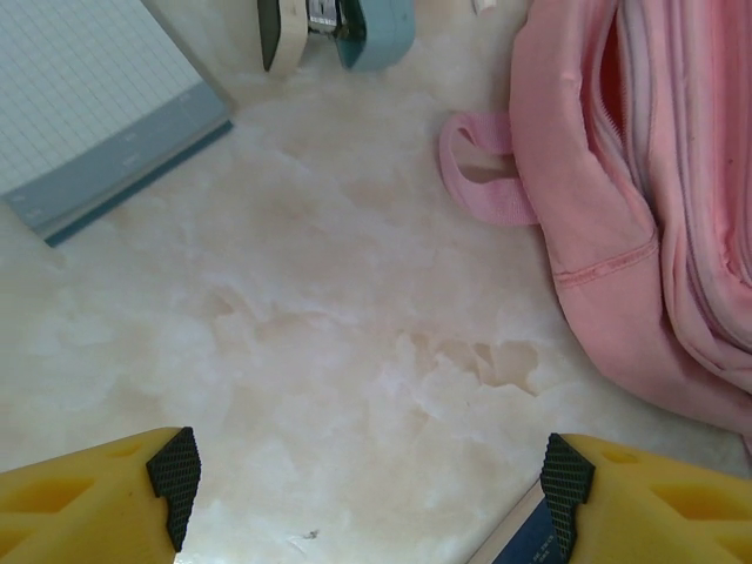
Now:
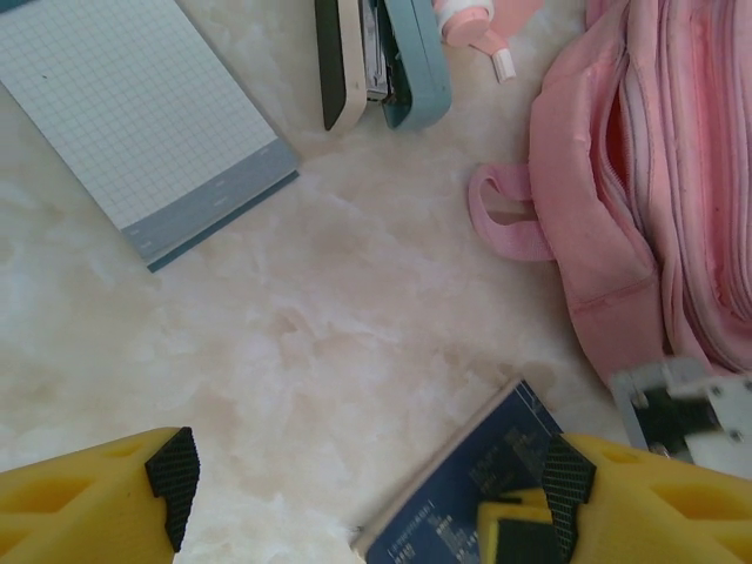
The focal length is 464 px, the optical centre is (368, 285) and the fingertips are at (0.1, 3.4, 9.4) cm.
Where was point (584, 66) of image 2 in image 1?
out of view
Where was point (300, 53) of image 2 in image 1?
out of view
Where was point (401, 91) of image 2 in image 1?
[356, 22]
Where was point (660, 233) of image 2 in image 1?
[662, 190]
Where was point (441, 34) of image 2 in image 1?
out of view
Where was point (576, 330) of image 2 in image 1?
[562, 304]
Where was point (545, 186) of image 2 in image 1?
[528, 136]
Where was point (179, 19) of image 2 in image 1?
out of view
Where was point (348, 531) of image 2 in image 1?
[300, 538]
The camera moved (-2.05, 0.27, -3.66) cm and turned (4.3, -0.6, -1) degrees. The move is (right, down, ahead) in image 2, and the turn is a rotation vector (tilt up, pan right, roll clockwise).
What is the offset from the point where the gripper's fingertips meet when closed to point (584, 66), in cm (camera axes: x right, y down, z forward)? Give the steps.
Same point in image 1: out of view, so can't triangulate
Estimated depth ≈ 26.6 cm
Right of the camera ≈ 12.6 cm
Down from the camera ≈ -12.8 cm
From the fingertips = (right, down, depth) − fingertips = (12.6, -12.8, 26.6) − (0.1, 3.4, 9.4) = (12.5, -16.2, 17.2) cm
Between the fingers? no
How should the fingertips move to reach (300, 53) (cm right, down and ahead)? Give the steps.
Same point in image 1: out of view, so can't triangulate
Estimated depth ≈ 26.6 cm
Right of the camera ≈ -3.9 cm
Down from the camera ≈ -13.5 cm
From the fingertips = (right, down, depth) − fingertips = (-3.9, -13.5, 26.6) − (0.1, 3.4, 9.4) = (-4.0, -16.9, 17.2) cm
Between the fingers? no
